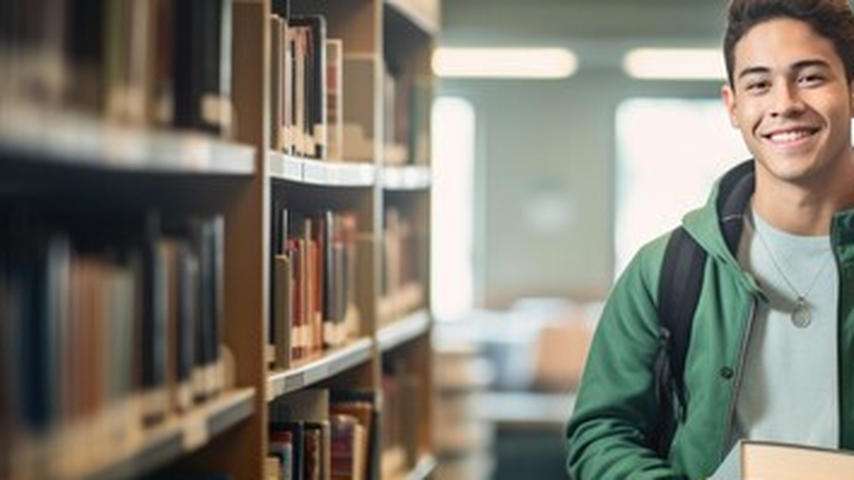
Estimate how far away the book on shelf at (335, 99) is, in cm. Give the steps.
Edges: (335, 38), (334, 160)
Real size ≈ 26.1 cm
Apparent size = √((335 - 334)² + (160 - 38)²) = 122 px
Focal length ≈ 1700 px
Distance from the camera = focal length × real size / apparent size = 1700 × 26.1 / 122 = 363.7 cm
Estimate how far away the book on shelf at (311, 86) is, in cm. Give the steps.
Edges: (306, 15), (320, 159)
Real size ≈ 29.4 cm
Apparent size = √((320 - 306)² + (159 - 15)²) = 145 px
Distance from the camera = focal length × real size / apparent size = 1700 × 29.4 / 145 = 344.7 cm
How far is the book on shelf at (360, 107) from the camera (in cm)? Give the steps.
Edges: (363, 54), (362, 161)
Real size ≈ 24.9 cm
Apparent size = √((363 - 362)² + (161 - 54)²) = 107 px
Distance from the camera = focal length × real size / apparent size = 1700 × 24.9 / 107 = 395.6 cm
